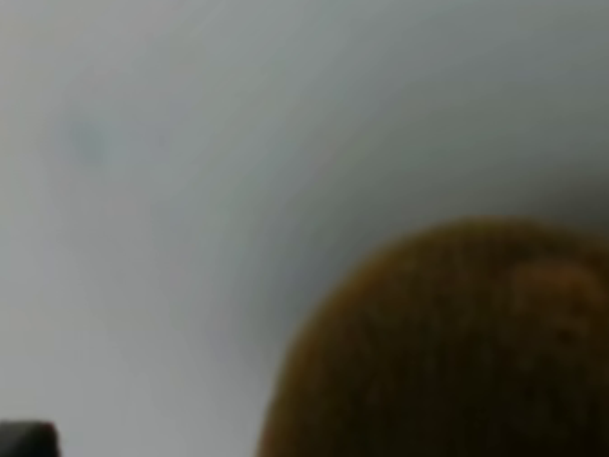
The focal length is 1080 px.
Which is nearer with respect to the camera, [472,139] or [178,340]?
[472,139]

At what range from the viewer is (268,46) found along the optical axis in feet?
0.46

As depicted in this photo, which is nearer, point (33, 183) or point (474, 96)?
point (474, 96)

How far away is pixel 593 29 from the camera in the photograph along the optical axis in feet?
0.41

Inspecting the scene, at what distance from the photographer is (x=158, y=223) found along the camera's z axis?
0.15 meters

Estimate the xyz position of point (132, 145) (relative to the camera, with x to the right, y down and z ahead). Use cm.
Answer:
(-2.3, -1.1, 15.0)

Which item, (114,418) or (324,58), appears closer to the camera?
(324,58)

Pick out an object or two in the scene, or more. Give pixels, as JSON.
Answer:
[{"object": "kiwi", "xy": [512, 430]}]

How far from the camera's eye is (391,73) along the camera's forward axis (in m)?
0.14

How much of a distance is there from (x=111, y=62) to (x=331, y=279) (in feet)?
0.13

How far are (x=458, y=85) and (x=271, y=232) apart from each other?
0.03 metres

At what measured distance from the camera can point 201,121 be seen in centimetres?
14.6

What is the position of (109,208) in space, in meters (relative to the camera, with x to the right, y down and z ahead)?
(-0.027, -0.003, 0.154)

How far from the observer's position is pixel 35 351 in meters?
0.17

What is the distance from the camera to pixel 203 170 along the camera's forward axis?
0.15m

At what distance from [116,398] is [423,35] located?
72 mm

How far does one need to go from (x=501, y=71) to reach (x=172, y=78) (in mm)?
43

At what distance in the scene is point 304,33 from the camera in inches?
5.40
